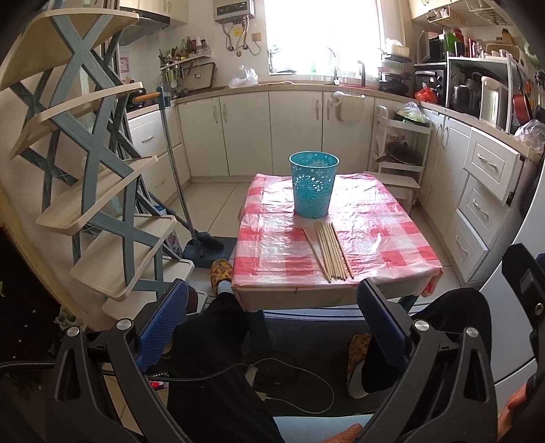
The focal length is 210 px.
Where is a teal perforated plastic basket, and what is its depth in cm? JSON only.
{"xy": [314, 184], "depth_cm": 51.0}
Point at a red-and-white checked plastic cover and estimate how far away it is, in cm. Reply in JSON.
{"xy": [385, 235], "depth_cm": 49.7}
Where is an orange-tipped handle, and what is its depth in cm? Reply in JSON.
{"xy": [177, 177], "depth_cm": 71.7}
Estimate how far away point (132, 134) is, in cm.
99.1
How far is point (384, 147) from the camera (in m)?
1.147
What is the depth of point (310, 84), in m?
1.175
